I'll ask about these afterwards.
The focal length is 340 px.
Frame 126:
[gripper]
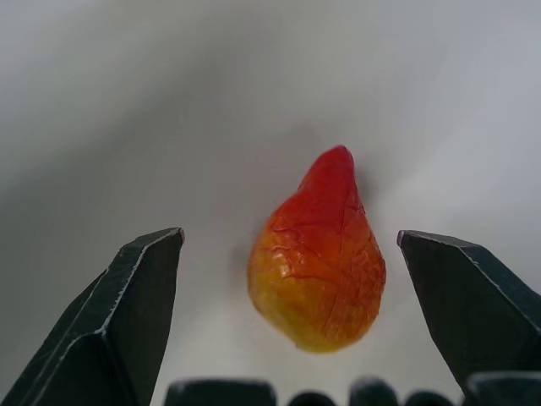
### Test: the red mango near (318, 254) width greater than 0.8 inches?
Yes

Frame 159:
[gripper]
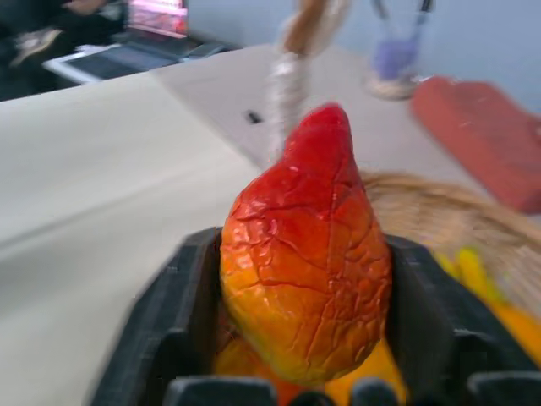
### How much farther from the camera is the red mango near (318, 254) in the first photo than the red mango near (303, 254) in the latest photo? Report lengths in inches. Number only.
1

